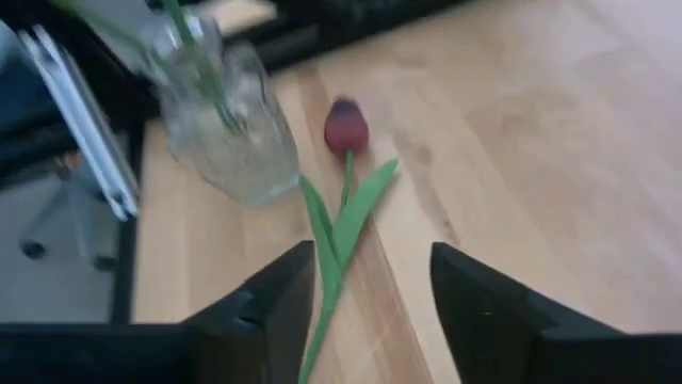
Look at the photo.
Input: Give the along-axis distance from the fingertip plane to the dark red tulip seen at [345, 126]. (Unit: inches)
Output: 6.3
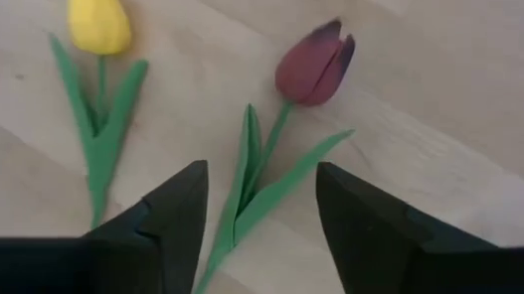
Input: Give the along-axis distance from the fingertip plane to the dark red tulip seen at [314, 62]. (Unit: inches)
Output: 2.5
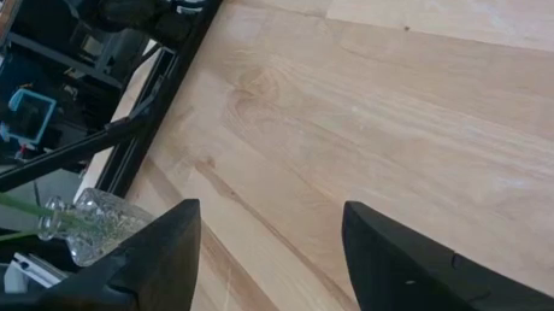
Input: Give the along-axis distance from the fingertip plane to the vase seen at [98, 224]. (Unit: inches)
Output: 10.1
